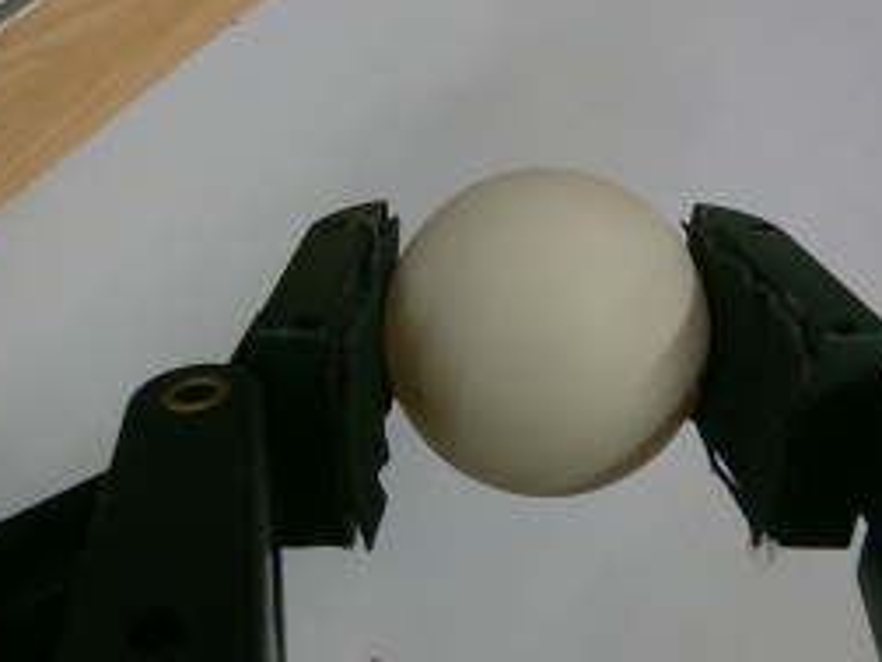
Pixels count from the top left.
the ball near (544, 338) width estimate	3.9 centimetres
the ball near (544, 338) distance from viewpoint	8.5 centimetres
